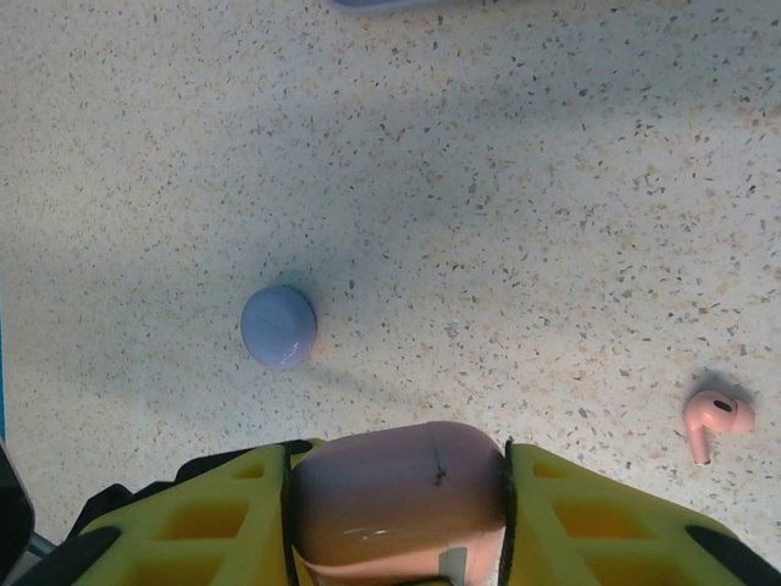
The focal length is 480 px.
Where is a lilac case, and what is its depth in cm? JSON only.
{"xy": [278, 326], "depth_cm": 27.3}
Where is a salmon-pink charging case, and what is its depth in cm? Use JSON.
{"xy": [397, 495], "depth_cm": 7.7}
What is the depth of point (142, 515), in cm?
6.6
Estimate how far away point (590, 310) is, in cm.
21.5
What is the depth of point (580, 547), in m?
0.058
